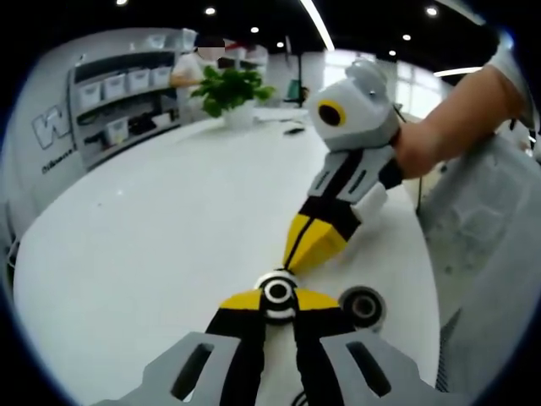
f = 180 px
Query: quick q: the point at <182, 112> under 80 centimeters from the cam?
Result: No
Query: Find the distance between the wheel near <278, 292> and the camera. Report lengths in cm. Number only.
Result: 12.2
Query: I need to know if the point at <265, 180> is closer than 40 centimeters to the camera.
Result: Yes
